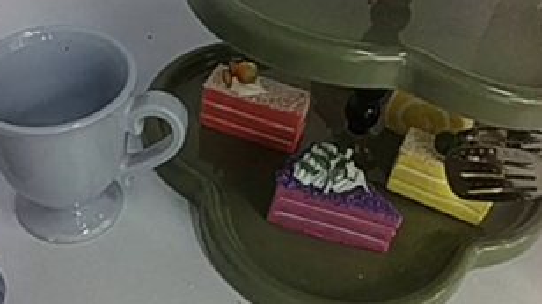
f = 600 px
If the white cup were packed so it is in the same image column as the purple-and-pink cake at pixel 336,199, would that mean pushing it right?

yes

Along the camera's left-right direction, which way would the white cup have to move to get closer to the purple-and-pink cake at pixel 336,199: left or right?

right

